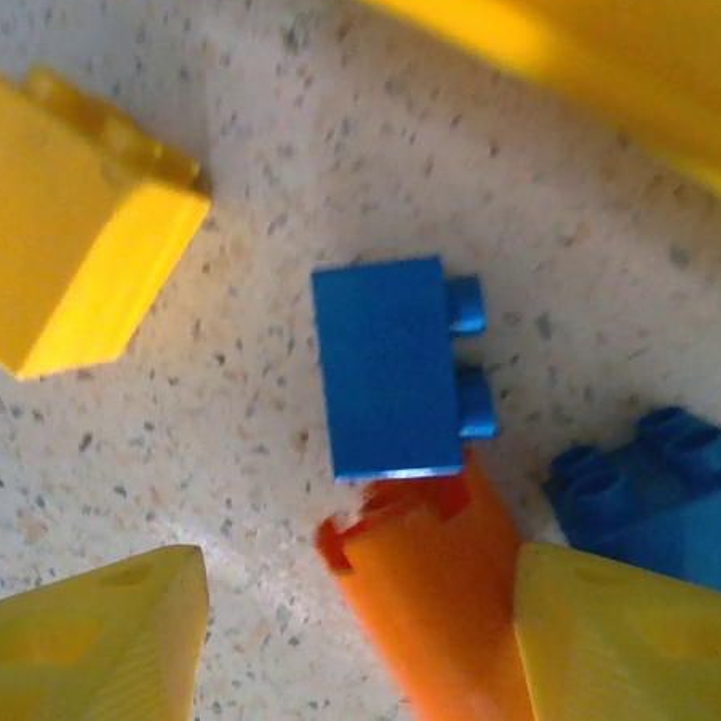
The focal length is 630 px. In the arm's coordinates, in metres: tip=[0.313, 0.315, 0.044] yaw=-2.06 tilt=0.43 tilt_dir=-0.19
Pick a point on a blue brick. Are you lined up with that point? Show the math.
Blue brick: pixel (387, 370)
Where the gripper would land: (358, 576)
Error right in the image ≈ 0.004 m
Error up in the image ≈ 0.031 m
Image right, in the arm's axes = (cos(yaw), sin(yaw)) = (cos(-2.06), sin(-2.06)) = (-0.470, -0.883)
Image up, in the arm's axes = (-sin(yaw), cos(yaw)) = (0.883, -0.470)
Move = error right × image right + error up × image up = 0.004 × (-0.470, -0.883) + 0.031 × (0.883, -0.470) = (0.025, -0.018) m
Goal = tip + move = (0.313, 0.315) + (0.025, -0.018) = (0.338, 0.297) m
Distance to move = √(0.025² + (-0.018)²) = 0.031 m
Lined up (within 0.02 m)? 0.031 ≥ 0.02, so no
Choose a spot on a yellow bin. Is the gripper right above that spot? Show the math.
Yellow bin: pixel (603, 50)
Where the gripper would land: (358, 576)
Error right in the image ≈ 0.033 m
Error up in the image ≈ 0.071 m
Image right, in the arm's axes = (cos(yaw), sin(yaw)) = (cos(-2.06), sin(-2.06)) = (-0.470, -0.883)
Image up, in the arm's axes = (-sin(yaw), cos(yaw)) = (0.883, -0.470)
Move = error right × image right + error up × image up = 0.033 × (-0.470, -0.883) + 0.071 × (0.883, -0.470) = (0.047, -0.063) m
Goal = tip + move = (0.313, 0.315) + (0.047, -0.063) = (0.360, 0.252) m
Distance to move = √(0.047² + (-0.063)²) = 0.079 m
Lined up (within 0.02 m)? 0.079 ≥ 0.02, so no
